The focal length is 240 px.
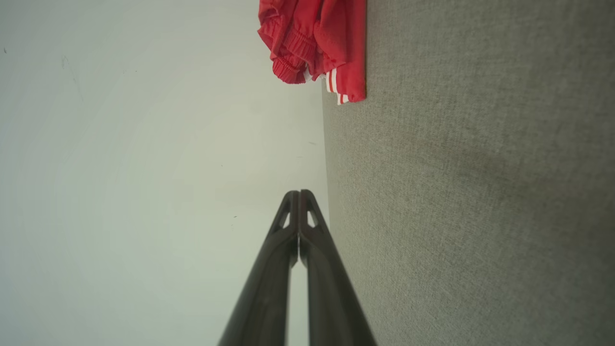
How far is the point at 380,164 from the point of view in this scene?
0.183 meters

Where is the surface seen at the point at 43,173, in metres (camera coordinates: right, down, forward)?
(-0.587, 0.005, 0.498)

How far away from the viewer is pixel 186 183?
564 mm

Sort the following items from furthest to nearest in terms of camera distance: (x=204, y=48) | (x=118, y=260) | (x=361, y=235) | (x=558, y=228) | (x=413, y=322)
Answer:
(x=118, y=260)
(x=204, y=48)
(x=361, y=235)
(x=413, y=322)
(x=558, y=228)

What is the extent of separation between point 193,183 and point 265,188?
6.76 inches

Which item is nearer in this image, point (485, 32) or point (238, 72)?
point (485, 32)

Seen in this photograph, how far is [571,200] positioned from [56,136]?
731mm

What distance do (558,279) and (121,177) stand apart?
68.5 cm

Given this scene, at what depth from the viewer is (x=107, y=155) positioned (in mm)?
506

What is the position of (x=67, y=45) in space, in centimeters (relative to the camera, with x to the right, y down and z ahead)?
(-44.0, -22.9, 40.7)

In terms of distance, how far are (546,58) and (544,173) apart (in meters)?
0.037

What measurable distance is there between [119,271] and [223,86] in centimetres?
60.7

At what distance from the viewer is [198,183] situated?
568 mm

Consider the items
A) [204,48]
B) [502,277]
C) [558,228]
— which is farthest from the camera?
[204,48]

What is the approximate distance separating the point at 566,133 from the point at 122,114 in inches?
24.45

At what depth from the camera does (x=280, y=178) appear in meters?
0.599

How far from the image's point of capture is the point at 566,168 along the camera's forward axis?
0.234 feet

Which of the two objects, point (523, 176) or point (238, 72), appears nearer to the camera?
point (523, 176)

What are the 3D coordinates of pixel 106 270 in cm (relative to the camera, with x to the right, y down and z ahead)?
(-56.5, 27.9, 64.3)

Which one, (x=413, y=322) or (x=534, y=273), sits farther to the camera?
(x=413, y=322)

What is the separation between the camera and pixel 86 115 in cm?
46.4

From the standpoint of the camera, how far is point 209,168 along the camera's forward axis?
556 millimetres

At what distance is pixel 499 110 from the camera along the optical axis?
3.49 inches
